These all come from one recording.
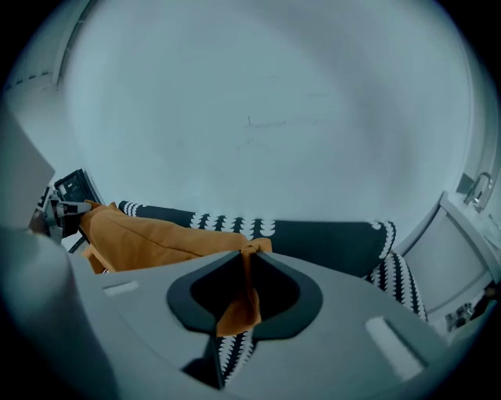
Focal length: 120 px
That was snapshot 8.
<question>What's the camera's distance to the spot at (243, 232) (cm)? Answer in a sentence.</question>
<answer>From where the picture was taken, the spot at (243, 232) is about 37.1 cm away.</answer>
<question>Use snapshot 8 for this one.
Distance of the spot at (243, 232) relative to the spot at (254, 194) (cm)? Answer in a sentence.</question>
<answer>The spot at (243, 232) lies at a distance from the spot at (254, 194) of about 12.9 cm.</answer>
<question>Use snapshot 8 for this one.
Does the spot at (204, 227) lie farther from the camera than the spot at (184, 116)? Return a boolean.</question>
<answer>true</answer>
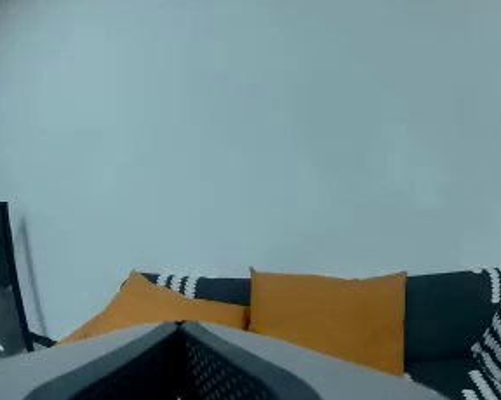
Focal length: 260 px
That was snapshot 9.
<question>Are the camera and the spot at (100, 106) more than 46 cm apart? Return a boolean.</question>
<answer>true</answer>
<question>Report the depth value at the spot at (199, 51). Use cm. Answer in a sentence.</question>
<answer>The camera sees the spot at (199, 51) at a depth of 97.2 cm.</answer>
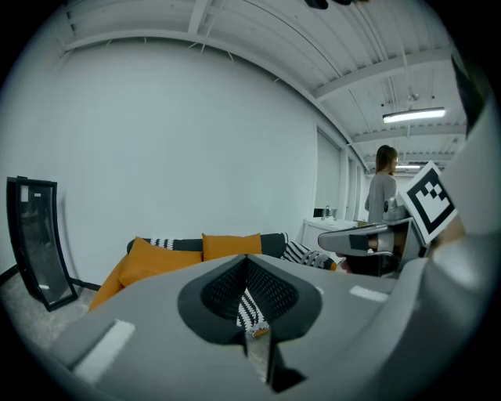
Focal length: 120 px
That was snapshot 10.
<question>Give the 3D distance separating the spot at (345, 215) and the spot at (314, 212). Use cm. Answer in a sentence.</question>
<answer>The spot at (345, 215) and the spot at (314, 212) are 223.1 cm apart.</answer>
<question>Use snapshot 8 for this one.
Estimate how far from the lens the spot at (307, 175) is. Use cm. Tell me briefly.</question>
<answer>The camera depth at the spot at (307, 175) is 30.2 cm.</answer>
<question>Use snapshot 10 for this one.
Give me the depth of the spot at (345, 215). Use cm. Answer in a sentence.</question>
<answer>The distance between the lens and the spot at (345, 215) is 325.2 cm.</answer>
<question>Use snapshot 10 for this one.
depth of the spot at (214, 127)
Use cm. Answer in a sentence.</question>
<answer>The distance from the camera to the spot at (214, 127) is 94.5 cm.</answer>
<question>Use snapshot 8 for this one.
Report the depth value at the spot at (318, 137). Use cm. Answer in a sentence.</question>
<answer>From the lens, the spot at (318, 137) is about 24.6 cm away.</answer>
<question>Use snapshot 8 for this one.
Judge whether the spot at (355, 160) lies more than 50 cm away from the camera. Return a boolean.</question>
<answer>false</answer>
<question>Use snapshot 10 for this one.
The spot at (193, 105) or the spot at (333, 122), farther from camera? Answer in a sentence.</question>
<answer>Between the spot at (193, 105) and the spot at (333, 122), the object deeper in the scene is the spot at (333, 122).</answer>
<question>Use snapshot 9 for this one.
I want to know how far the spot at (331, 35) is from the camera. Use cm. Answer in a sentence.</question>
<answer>The range from the camera to the spot at (331, 35) is 90.8 cm.</answer>
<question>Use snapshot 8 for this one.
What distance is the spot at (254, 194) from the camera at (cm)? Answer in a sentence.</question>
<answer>The camera is separated from the spot at (254, 194) by 36.5 cm.</answer>
